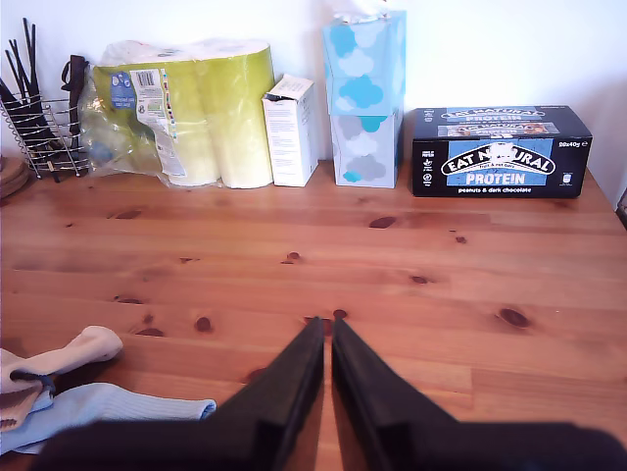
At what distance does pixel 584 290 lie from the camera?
47.2 cm

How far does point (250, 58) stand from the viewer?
656 mm

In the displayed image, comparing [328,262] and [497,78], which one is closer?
[328,262]

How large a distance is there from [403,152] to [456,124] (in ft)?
0.405

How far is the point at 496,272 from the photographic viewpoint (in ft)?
1.679

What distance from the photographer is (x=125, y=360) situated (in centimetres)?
45.1

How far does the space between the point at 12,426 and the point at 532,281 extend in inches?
20.25

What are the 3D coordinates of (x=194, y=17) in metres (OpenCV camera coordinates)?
(-0.208, -0.364, 0.736)

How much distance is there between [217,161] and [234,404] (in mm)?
709

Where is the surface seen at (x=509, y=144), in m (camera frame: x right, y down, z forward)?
(0.258, -0.127, 0.606)

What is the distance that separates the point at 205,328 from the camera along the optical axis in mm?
479

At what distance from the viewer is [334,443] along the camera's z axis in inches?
13.97

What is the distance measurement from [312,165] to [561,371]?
1.658 feet

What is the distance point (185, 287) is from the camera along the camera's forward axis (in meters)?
0.544

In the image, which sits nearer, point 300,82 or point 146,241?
point 146,241

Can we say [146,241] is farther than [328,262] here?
Yes

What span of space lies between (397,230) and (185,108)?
376mm

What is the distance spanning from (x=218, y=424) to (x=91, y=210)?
781 millimetres

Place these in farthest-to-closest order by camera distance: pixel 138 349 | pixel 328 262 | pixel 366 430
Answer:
pixel 328 262 > pixel 138 349 > pixel 366 430

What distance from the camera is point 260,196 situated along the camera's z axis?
0.729m

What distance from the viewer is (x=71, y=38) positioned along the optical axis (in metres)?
0.800

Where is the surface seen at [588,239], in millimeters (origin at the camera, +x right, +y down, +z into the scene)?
(329, 2, 546)

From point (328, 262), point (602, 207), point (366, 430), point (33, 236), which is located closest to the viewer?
point (366, 430)
